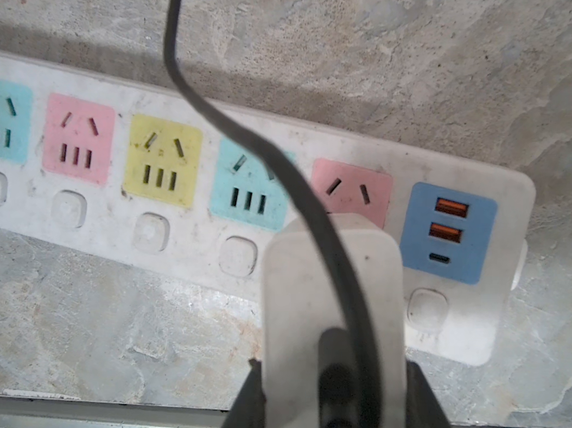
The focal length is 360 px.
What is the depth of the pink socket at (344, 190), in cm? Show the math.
Physical size ≈ 3.3 cm
Edge pixels: (311, 182), (389, 201)
Size in the image = √((389 - 311)² + (201 - 182)²) = 80 px
Depth = focal length × physical size / size in the image = 360 × 3.3 / 80 = 14.8 cm
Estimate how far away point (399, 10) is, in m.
0.173
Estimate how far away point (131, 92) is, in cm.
16.1
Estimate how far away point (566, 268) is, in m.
0.173
